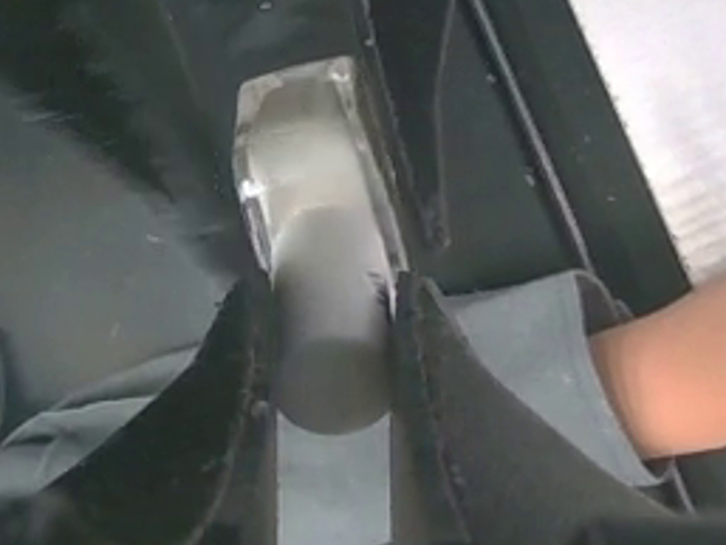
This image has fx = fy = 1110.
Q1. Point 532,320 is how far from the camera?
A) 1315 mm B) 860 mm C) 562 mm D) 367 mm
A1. D

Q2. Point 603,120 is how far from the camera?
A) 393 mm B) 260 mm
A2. A

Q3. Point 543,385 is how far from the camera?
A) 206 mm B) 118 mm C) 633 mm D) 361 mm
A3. D

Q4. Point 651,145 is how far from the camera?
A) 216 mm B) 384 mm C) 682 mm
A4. B

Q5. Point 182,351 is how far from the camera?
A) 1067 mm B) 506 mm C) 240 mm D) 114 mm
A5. B

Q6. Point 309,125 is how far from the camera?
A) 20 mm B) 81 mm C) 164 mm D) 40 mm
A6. C

